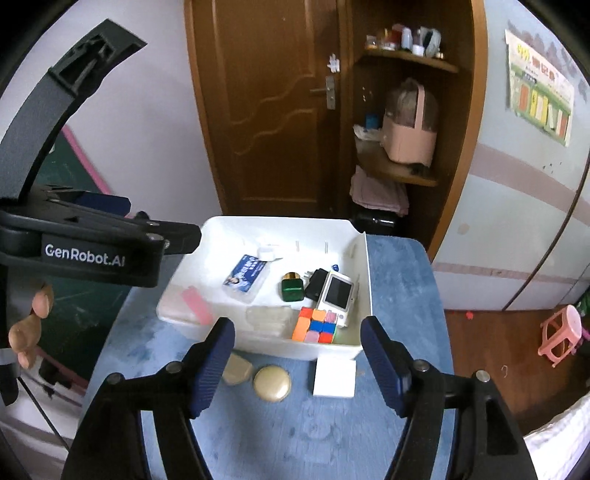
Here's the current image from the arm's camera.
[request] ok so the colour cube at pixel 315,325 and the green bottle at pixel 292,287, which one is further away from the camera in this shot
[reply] the green bottle
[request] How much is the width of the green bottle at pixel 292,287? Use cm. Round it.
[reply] 4 centimetres
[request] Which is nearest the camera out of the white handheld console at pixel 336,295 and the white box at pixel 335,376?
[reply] the white box
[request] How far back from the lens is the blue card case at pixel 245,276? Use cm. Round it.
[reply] 40 centimetres
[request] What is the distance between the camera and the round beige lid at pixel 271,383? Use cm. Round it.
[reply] 28 centimetres
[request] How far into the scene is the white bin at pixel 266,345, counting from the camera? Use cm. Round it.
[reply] 28 centimetres
